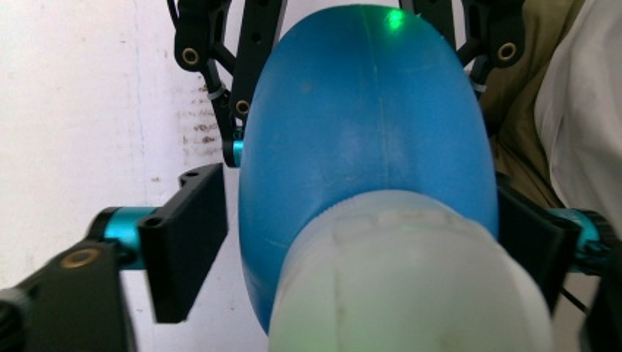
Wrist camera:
Relative to the camera, the point at (x=49, y=19) sits at a depth of 11 in.
Comparing the point at (x=527, y=53) with the point at (x=443, y=316), the nearer to the camera is the point at (x=443, y=316).
From the viewpoint of this photo, the point at (x=129, y=226) is 3 in away.
Relative to the camera, the point at (x=223, y=336) sits at a depth of 12 in.
Between the point at (x=223, y=336) and the point at (x=521, y=122), the distance is 17 in.
Between the point at (x=443, y=316) and the point at (x=49, y=19), the distance is 15 in.
The distance from the camera to the point at (x=537, y=59) is 15 in.
